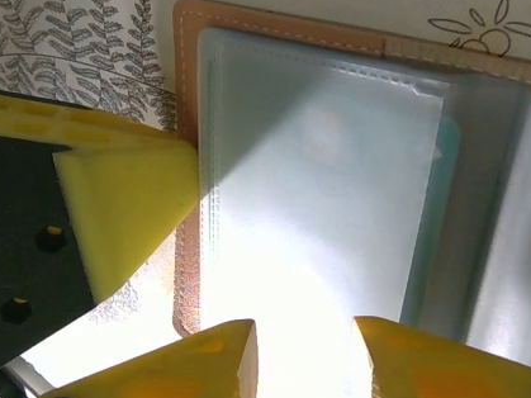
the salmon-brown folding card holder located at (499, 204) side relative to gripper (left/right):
Right
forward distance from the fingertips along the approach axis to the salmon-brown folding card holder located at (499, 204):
0.3 inches
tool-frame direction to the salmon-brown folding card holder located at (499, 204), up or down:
Up
